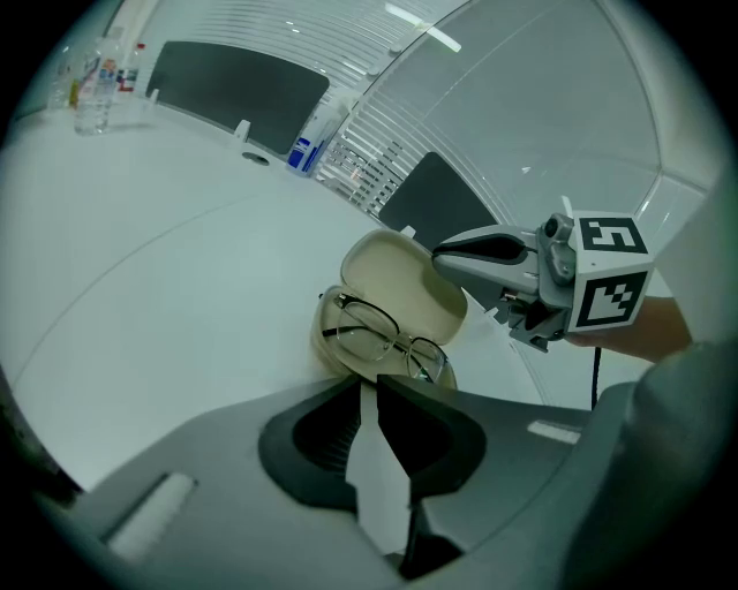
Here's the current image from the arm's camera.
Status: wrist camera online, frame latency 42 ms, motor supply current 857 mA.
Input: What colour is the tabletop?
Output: The tabletop is white.
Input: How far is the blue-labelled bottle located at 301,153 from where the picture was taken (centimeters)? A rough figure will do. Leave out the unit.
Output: 35
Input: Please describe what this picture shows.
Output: A fisheye view shows a pair of glasses in an open case on a white table, with one gripper in the foreground, another bearing square black-and-white markers on the right, and plastic bottles in the background.
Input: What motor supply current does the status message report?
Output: 857 mA
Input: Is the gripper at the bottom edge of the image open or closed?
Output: Closed, or nearly closed
